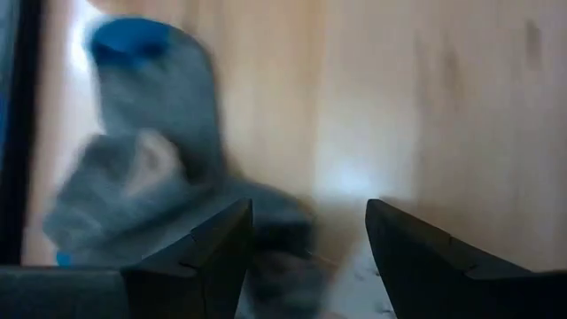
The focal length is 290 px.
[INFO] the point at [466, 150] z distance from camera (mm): 107
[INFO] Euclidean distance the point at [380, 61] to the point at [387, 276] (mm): 85
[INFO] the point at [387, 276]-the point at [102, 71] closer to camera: point at [387, 276]
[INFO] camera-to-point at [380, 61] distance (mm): 121
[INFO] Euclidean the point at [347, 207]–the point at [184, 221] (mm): 78
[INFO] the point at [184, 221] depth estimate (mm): 139
